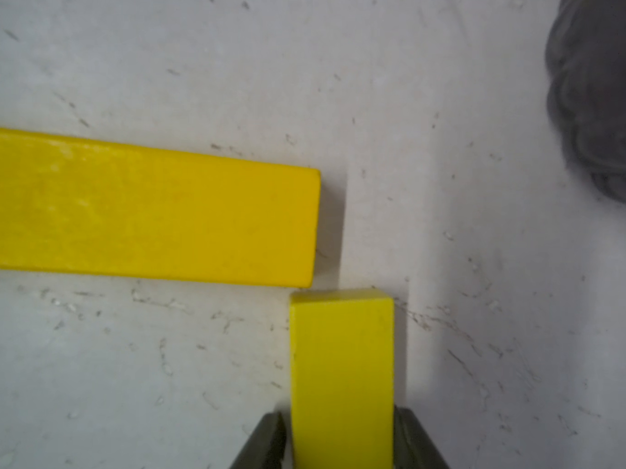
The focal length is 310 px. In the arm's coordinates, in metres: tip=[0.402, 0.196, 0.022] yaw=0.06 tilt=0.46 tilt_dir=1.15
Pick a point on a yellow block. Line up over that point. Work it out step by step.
Yellow block: pixel (22, 200)
Going straight down, the gripper lands at: (337, 430)
Gap right in the picture ≈ -0.075 m
Gap up in the picture ≈ 0.063 m
Picture right, in the arm's axes = (cos(yaw), sin(yaw)) = (cos(0.06), sin(0.06)) = (0.998, 0.060)
Picture up, in the arm's axes = (-sin(yaw), cos(yaw)) = (-0.060, 0.998)
Move = gap right × picture right + gap up × picture up = -0.075 × (0.998, 0.060) + 0.063 × (-0.060, 0.998) = (-0.079, 0.058) m
Goal = tip + move = (0.402, 0.196) + (-0.079, 0.058) = (0.323, 0.254) m
Distance to move = √((-0.079)² + 0.058²) = 0.098 m
Already lined up (within 0.02 m)? 0.098 ≥ 0.02, so no
